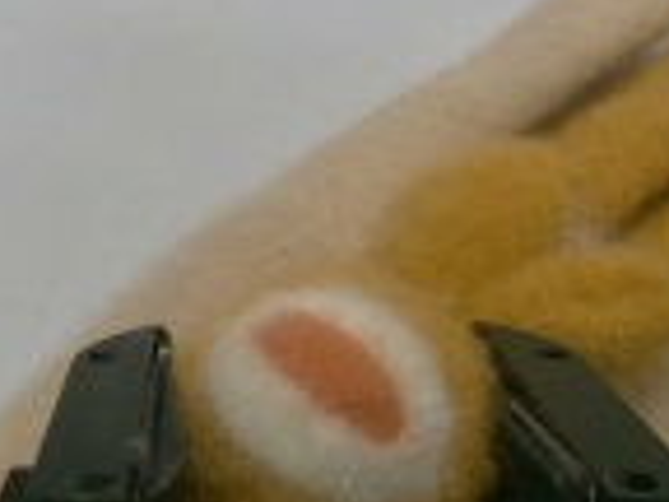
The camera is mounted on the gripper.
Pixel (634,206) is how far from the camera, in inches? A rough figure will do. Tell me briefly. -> In camera coordinates, pixel (634,206) has a depth of 5 inches.
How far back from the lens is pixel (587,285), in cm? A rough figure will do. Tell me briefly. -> The distance between the lens and pixel (587,285) is 11 centimetres.
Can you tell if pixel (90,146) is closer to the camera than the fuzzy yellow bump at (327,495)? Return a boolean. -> False
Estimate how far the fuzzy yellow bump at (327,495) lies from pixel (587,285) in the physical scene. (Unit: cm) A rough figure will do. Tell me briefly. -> Going straight from pixel (587,285) to the fuzzy yellow bump at (327,495) covers 4 centimetres.
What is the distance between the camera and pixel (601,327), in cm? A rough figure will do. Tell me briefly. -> Pixel (601,327) has a depth from the camera of 10 centimetres.
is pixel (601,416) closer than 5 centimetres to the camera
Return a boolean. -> False
